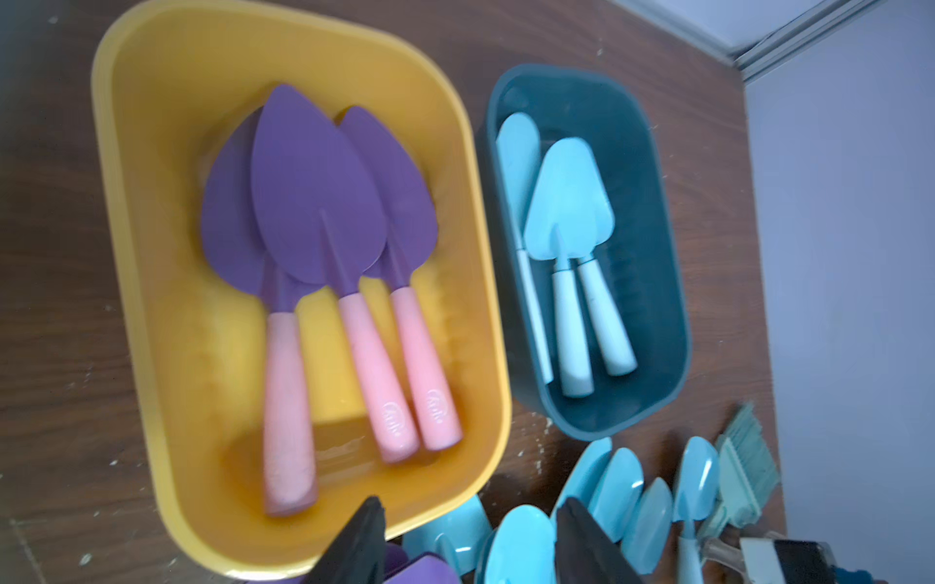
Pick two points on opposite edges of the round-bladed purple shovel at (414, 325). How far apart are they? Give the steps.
True span ≈ 20.0 cm
Endpoints: (378, 120), (437, 449)
Span in pixels = √((437 − 378)² + (449 − 120)²) = 334 px
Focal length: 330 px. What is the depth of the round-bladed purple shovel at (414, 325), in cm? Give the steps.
Distance = focal length × true span ÷ span in pixels = 330 × 20.0 ÷ 334 = 19.8 cm
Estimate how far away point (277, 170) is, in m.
0.183
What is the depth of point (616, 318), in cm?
30.0
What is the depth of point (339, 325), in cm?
22.1
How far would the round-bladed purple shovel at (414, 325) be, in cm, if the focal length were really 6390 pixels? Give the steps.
Distance = focal length × true span ÷ span in pixels = 6390 × 20.0 ÷ 334 = 382.6 cm
